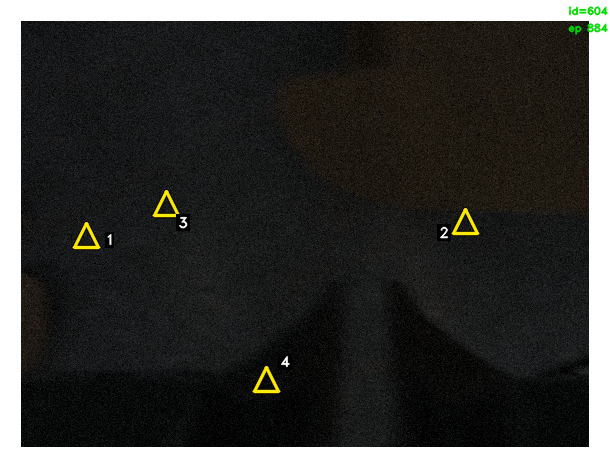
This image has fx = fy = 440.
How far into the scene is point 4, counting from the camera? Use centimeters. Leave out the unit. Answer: 7.5
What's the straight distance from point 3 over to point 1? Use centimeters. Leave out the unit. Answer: 4.1
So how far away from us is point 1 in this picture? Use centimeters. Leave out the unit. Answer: 24.0
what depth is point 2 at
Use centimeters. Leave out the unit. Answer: 24.9
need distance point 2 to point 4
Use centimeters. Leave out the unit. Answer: 20.3
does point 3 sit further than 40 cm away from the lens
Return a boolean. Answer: False
